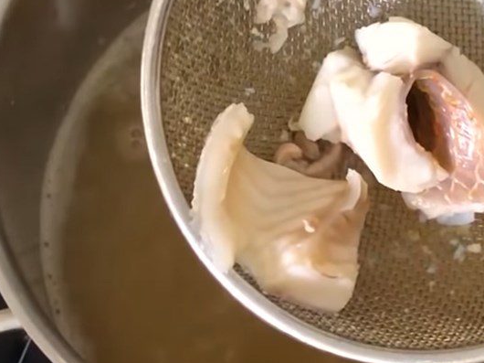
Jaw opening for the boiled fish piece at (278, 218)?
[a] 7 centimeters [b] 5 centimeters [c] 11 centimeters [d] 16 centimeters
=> [b] 5 centimeters
